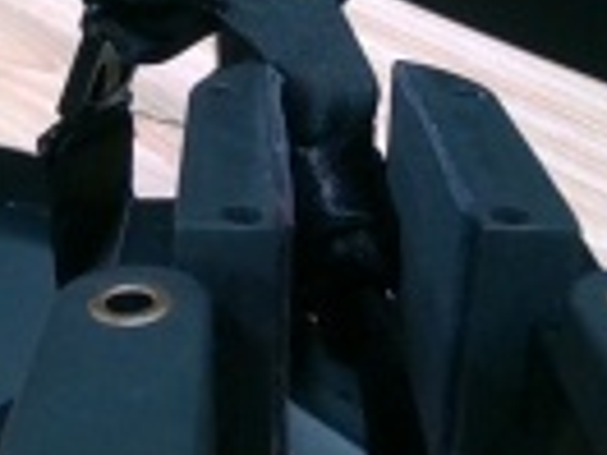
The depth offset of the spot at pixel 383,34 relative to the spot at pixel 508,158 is 12.6in.
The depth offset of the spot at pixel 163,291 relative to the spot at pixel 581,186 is -11.2in.
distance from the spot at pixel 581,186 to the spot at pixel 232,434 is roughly 11.7in
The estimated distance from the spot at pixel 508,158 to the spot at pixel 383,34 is 12.9in.
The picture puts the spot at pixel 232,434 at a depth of 3.2in.
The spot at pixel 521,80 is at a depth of 15.3in.
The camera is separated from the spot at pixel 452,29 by 16.1in.
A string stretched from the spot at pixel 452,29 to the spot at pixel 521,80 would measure 1.5in.
